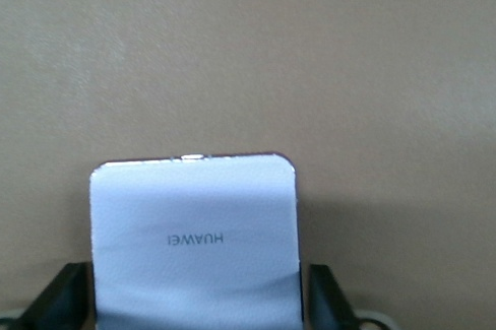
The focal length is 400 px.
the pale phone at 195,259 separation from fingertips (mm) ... 38
